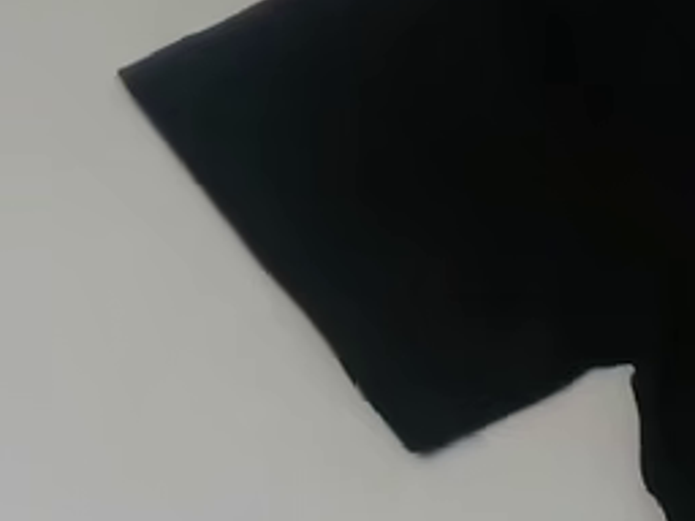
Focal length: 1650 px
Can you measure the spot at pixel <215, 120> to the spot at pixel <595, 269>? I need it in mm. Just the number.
132

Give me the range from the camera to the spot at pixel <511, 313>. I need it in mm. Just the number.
483

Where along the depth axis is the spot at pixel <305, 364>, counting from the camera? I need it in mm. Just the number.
480

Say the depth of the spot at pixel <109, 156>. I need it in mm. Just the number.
529

